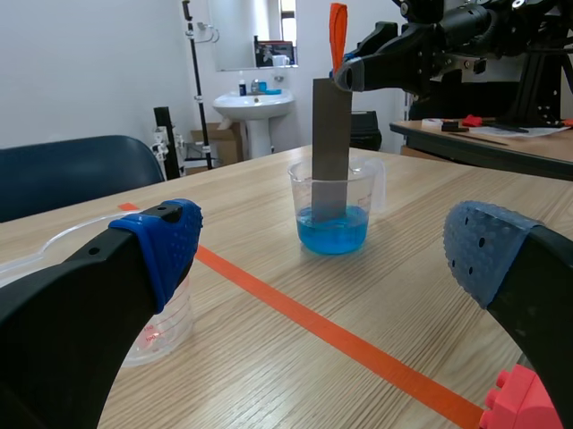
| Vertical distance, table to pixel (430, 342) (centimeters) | 0.0 |
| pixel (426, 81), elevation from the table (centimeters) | 17.0 |
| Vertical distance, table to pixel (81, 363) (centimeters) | 13.3 |
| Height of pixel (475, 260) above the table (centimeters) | 13.5 |
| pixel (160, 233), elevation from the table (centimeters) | 14.6 |
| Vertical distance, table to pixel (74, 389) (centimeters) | 12.9 |
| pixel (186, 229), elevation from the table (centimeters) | 14.1 |
